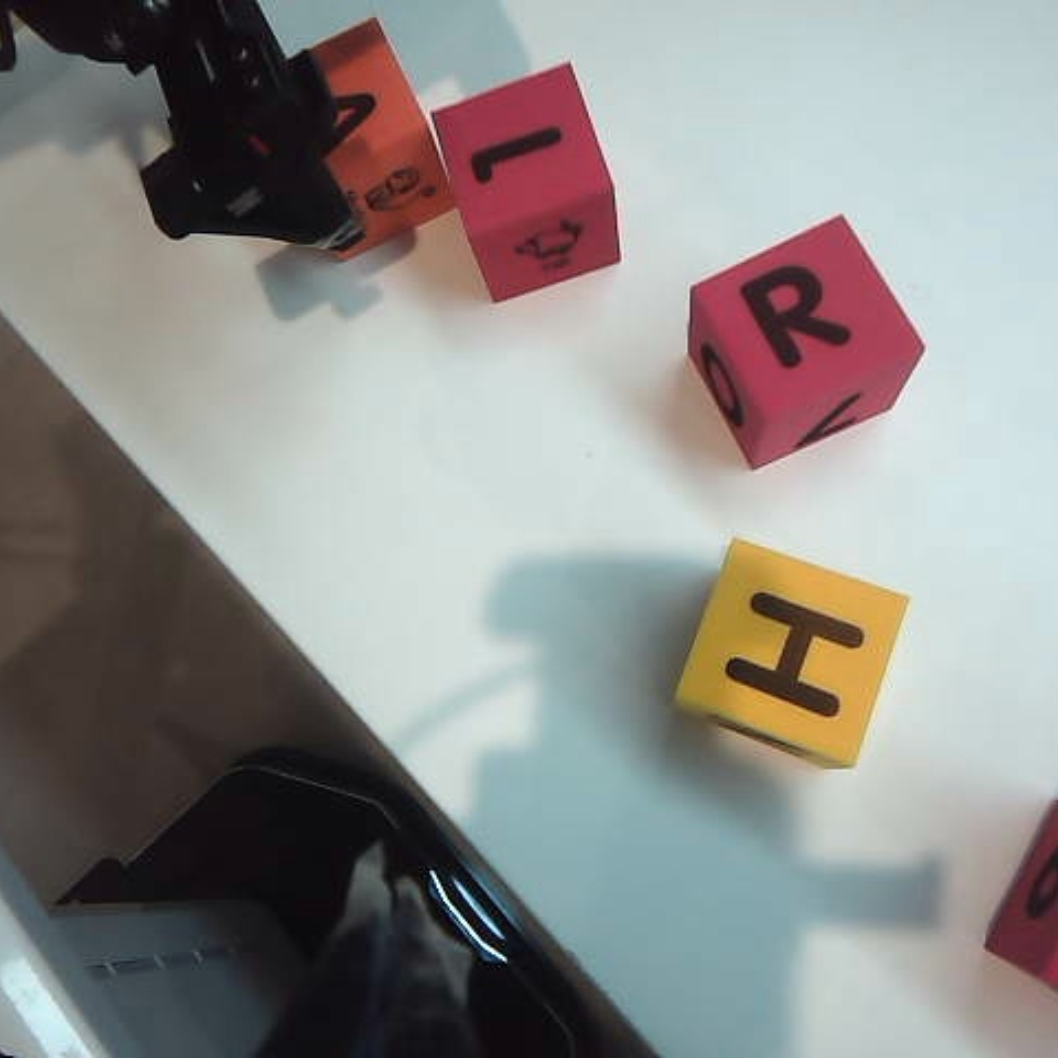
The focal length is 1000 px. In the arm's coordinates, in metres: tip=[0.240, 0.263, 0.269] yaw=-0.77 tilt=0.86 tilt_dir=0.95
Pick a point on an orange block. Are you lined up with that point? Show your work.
Orange block: at (391, 175)
Spot straight below the gripper: (584, 859)
Error right in the picture ≈ -0.063 m
Error up in the picture ≈ 0.229 m
Picture right, in the arm's axes = (cos(yaw), sin(yaw)) = (cos(-0.77), sin(-0.77)) = (0.718, -0.696)
Picture up, in the arm's axes = (-sin(yaw), cos(yaw)) = (0.696, 0.718)
Move = error right · picture right + error up · picture up = -0.063 · (0.718, -0.696) + 0.229 · (0.696, 0.718) = (0.114, 0.208) m
Target = tip + move = (0.240, 0.263) + (0.114, 0.208) = (0.354, 0.471) m
Distance to move = √(0.114² + 0.208²) = 0.237 m
Lined up (within 0.02 m)? 0.237 ≥ 0.02, so no
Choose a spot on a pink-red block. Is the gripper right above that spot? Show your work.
Pink-red block: at (523, 155)
Spot straight below the gripper: (584, 859)
Error right in the picture ≈ -0.014 m
Error up in the picture ≈ 0.222 m
Picture right, in the arm's axes = (cos(yaw), sin(yaw)) = (cos(-0.77), sin(-0.77)) = (0.718, -0.696)
Picture up, in the arm's axes = (-sin(yaw), cos(yaw)) = (0.696, 0.718)
Move = error right · picture right + error up · picture up = -0.014 · (0.718, -0.696) + 0.222 · (0.696, 0.718) = (0.144, 0.169) m
Target = tip + move = (0.240, 0.263) + (0.144, 0.169) = (0.384, 0.432) m
Distance to move = √(0.144² + 0.169²) = 0.222 m
Lined up (within 0.02 m)? 0.222 ≥ 0.02, so no
